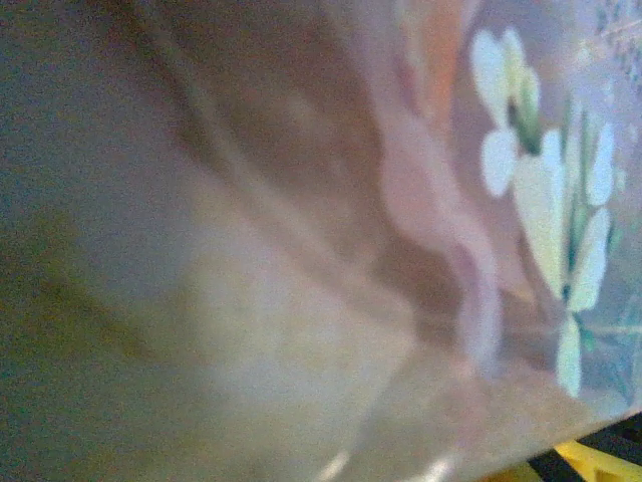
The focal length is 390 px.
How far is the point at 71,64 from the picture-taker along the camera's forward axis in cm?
6.8

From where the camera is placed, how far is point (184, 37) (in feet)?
0.267

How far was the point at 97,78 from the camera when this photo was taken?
7.1 cm

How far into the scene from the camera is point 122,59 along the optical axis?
0.241ft
